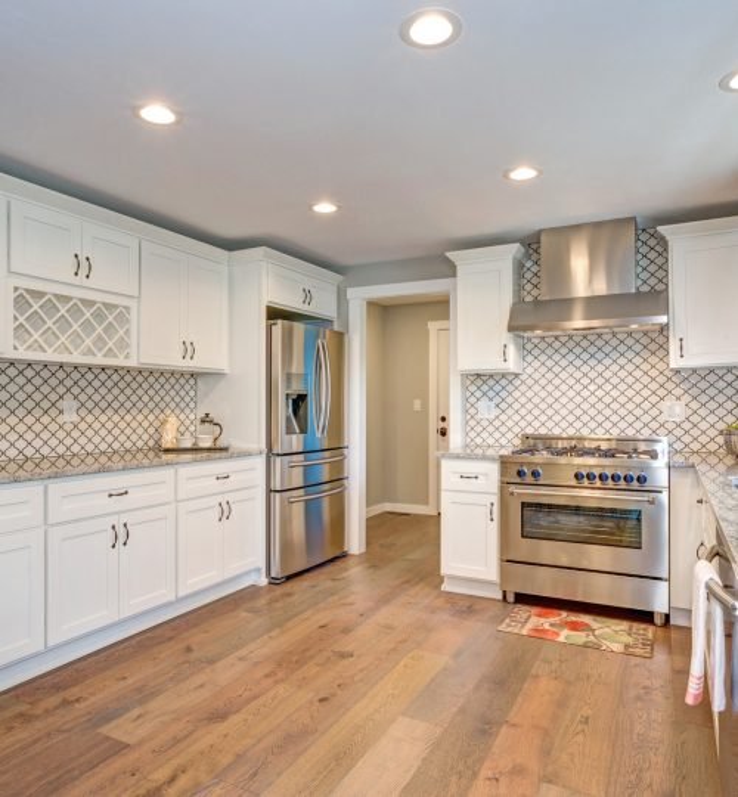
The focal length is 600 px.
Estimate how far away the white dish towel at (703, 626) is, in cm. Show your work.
Edge pixels: (713, 562), (712, 708)
True size ≈ 36.4 cm
Size in the image = √((713 - 712)² + (708 - 562)²) = 146 px
Depth = focal length · true size / size in the image = 600 · 36.4 / 146 = 149.6 cm
